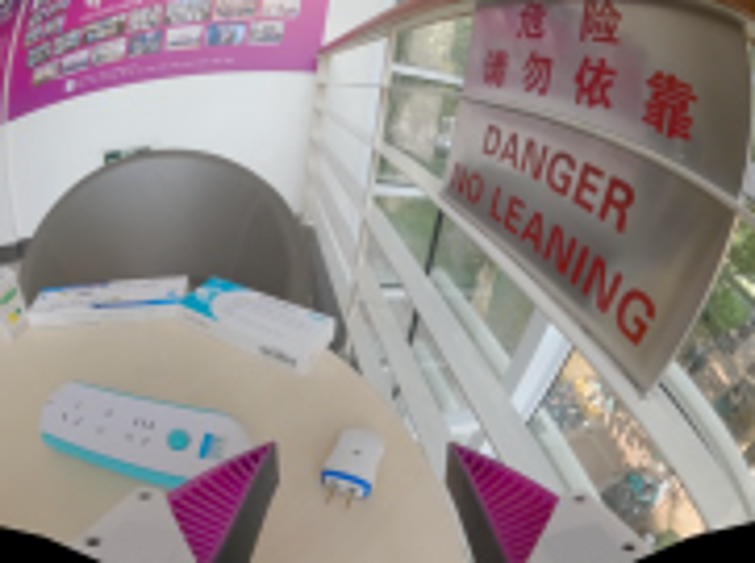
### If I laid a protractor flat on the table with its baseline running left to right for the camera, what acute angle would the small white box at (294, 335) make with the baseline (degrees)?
18

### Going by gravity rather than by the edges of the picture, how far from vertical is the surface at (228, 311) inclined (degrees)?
84

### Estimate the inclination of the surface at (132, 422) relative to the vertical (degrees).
90

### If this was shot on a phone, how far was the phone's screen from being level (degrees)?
61

